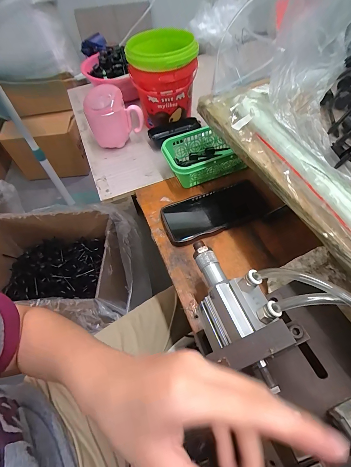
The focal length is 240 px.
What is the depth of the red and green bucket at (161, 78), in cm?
51.7
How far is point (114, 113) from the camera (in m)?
0.474
